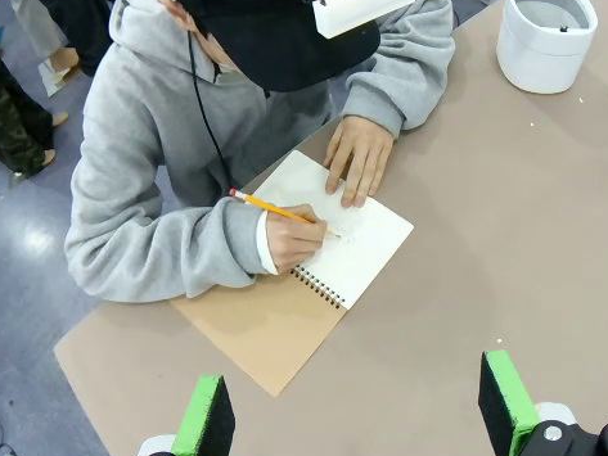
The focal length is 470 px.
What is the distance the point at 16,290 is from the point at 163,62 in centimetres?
158.1

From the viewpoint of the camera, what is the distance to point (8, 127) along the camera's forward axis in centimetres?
160.3

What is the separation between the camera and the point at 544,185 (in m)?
0.586

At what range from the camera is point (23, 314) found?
1618 millimetres

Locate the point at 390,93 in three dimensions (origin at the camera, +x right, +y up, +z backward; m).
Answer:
(0.117, 0.184, -0.610)

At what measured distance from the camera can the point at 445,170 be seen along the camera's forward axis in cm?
61.8

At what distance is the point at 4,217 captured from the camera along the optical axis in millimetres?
1828

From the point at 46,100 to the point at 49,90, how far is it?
0.201 ft

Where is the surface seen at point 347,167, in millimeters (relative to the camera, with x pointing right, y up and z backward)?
(60, 83, -636)

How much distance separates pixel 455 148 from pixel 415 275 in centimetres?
19.7

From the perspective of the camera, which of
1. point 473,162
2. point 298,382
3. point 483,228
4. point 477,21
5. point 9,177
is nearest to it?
point 298,382

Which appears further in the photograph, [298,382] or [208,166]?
[208,166]

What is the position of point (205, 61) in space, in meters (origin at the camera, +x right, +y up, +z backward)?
(-0.129, 0.217, -0.569)

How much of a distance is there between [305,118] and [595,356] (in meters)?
0.584

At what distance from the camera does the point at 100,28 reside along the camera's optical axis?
164.4 cm

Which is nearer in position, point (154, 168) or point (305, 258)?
point (305, 258)

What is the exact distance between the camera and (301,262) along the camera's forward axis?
1.961 ft

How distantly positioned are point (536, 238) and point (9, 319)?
188.2 centimetres

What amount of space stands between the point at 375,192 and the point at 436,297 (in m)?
0.164

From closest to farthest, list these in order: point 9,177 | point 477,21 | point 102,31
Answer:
point 477,21, point 102,31, point 9,177

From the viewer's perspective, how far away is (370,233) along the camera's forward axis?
1.969ft

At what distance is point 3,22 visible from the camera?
2.470 metres
